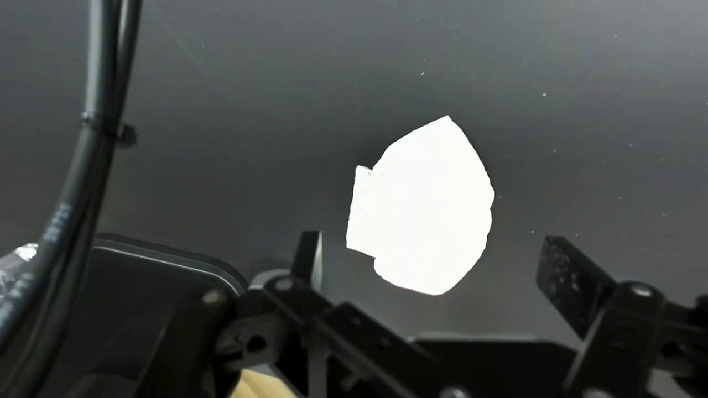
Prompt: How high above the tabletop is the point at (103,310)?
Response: 37 millimetres

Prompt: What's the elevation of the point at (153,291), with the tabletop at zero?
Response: 22 millimetres

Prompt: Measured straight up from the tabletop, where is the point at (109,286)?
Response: 27 millimetres

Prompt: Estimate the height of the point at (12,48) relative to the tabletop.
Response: 0 millimetres

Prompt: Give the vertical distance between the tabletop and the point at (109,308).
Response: 36 millimetres

